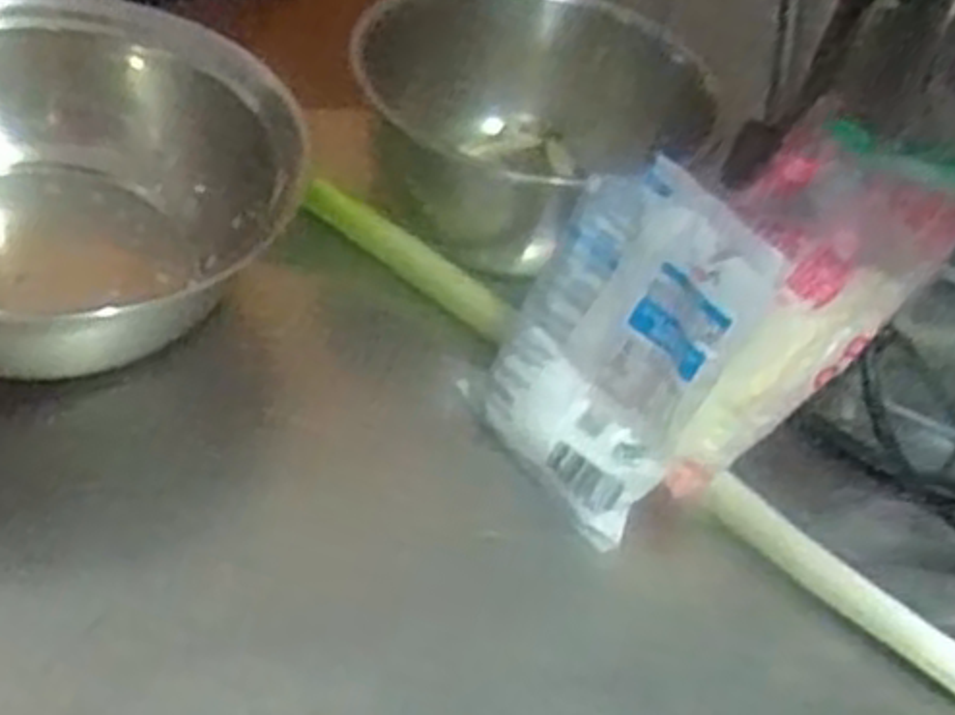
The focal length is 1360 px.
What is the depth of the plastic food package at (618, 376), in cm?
62.3
